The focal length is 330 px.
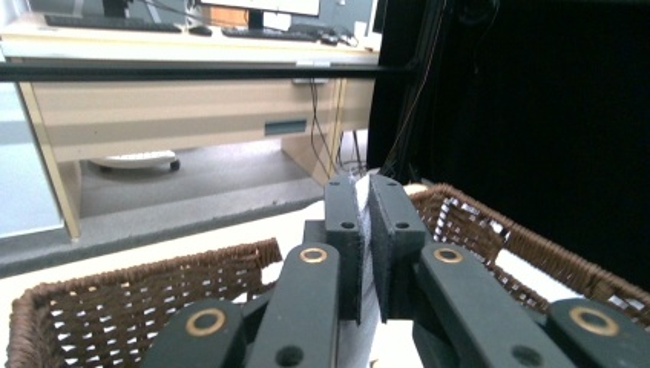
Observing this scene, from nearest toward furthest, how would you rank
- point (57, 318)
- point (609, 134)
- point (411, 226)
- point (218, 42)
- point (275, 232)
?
1. point (411, 226)
2. point (57, 318)
3. point (275, 232)
4. point (609, 134)
5. point (218, 42)

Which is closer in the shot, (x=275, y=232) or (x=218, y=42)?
(x=275, y=232)

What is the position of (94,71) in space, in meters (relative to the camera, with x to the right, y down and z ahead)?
(-0.604, -0.295, 0.862)

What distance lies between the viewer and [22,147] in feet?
3.544

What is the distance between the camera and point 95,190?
1.619 meters

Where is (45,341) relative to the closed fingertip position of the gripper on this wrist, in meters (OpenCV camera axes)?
(-0.177, 0.086, 0.084)

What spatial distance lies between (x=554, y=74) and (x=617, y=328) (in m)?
1.416

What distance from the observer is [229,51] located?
1271 millimetres

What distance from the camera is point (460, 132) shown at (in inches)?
59.73

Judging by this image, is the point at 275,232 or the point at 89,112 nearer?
the point at 275,232

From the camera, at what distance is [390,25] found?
4.380ft

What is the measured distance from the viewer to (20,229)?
1.189 meters

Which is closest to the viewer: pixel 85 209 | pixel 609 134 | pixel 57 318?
pixel 57 318

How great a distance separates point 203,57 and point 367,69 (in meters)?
0.632

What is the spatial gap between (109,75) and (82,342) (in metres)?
0.875

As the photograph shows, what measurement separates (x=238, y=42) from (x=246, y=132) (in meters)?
0.379

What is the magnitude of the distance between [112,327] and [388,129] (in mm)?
1506

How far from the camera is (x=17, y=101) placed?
102.4 centimetres

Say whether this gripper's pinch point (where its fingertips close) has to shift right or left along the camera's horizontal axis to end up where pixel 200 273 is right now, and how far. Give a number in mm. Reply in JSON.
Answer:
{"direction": "left", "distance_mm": 106}

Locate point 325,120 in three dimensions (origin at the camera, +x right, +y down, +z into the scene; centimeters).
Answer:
(0.1, -32.5, 170.1)

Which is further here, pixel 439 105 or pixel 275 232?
pixel 439 105

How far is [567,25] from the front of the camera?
1.112m

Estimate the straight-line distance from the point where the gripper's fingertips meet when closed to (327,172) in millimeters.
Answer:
1741

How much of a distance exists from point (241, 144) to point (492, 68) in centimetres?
158.1

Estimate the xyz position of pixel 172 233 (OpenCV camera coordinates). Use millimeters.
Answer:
(-648, 210, 1404)

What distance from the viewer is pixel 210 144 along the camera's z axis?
57.16 inches

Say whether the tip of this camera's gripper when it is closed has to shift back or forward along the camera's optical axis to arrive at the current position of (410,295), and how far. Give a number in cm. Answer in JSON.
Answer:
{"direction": "back", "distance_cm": 3.3}
